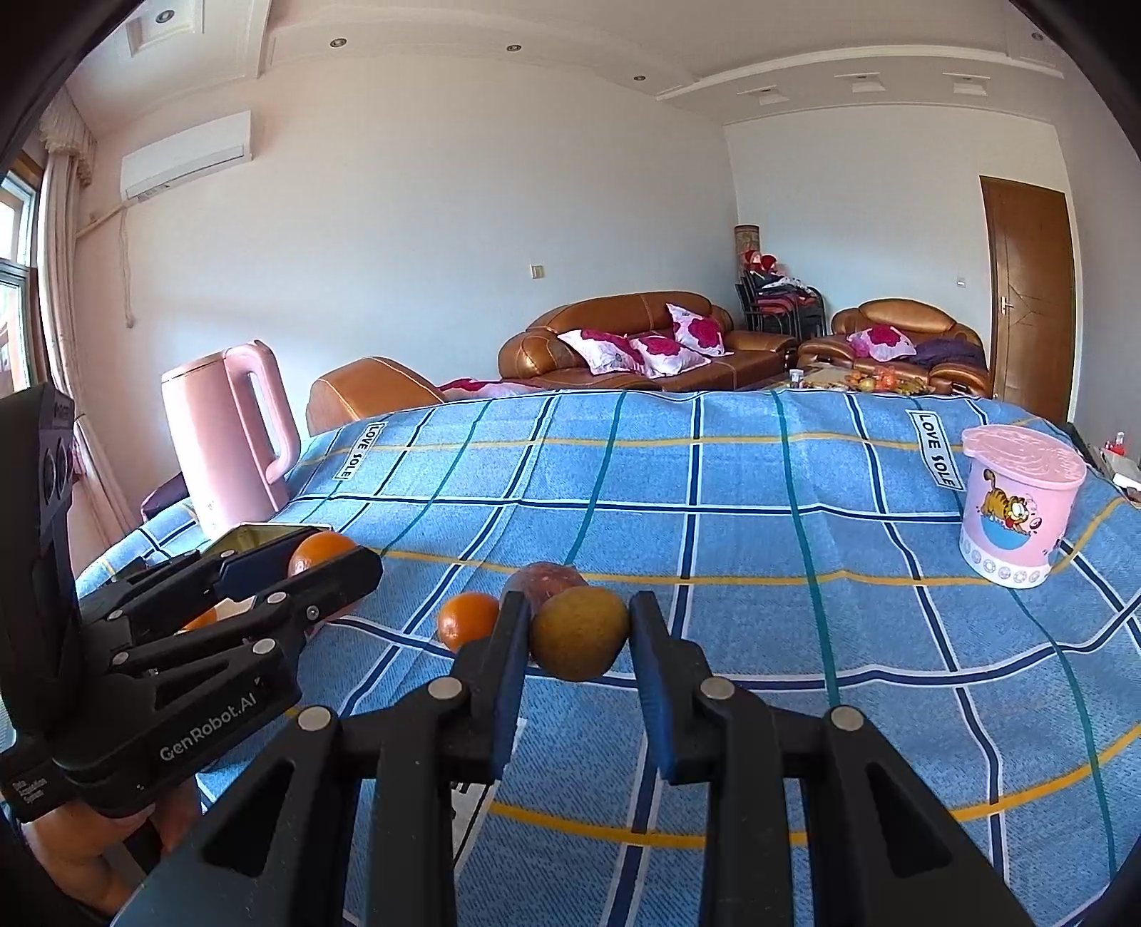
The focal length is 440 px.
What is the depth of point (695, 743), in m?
0.064
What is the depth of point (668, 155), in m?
2.975
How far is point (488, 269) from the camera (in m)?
2.433
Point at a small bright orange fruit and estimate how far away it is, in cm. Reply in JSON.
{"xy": [469, 616], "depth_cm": 21.5}
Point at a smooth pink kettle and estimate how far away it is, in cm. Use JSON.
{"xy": [232, 468], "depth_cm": 39.4}
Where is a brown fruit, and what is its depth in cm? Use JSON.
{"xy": [580, 629], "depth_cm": 10.8}
